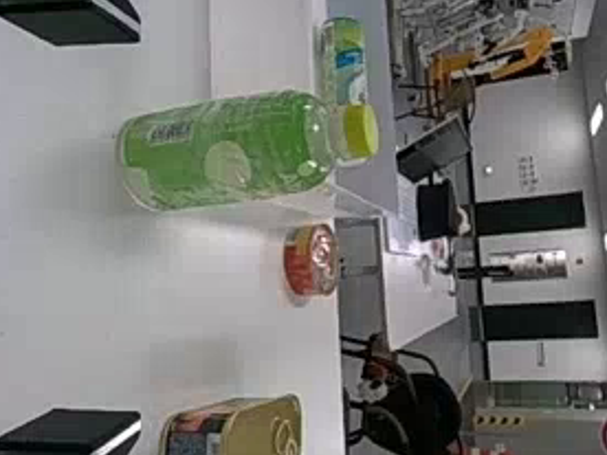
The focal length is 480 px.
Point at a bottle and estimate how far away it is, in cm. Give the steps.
Pixel: (232, 150)
Edge pixels: (125, 165), (377, 131)
Apparent span = √((377 - 125)² + (165 - 131)²) = 254 px
True span ≈ 15.2 cm
Depth = focal length × true span / apparent span = 480 × 15.2 / 254 = 28.7 cm
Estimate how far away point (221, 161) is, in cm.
26.6
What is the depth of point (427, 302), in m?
1.67
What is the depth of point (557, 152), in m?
8.60
